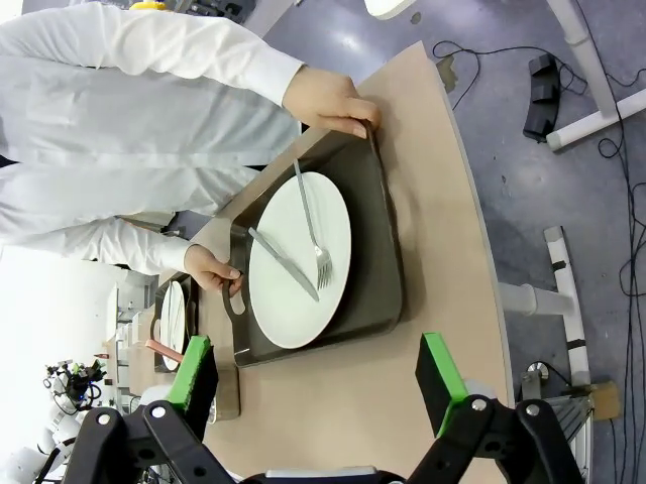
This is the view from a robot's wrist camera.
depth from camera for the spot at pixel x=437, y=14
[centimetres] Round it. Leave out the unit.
141
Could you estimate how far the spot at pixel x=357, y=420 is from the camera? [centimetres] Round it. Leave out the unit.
41
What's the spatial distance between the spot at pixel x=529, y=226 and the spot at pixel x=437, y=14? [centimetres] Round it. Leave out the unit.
110
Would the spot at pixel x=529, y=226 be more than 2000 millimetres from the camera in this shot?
No
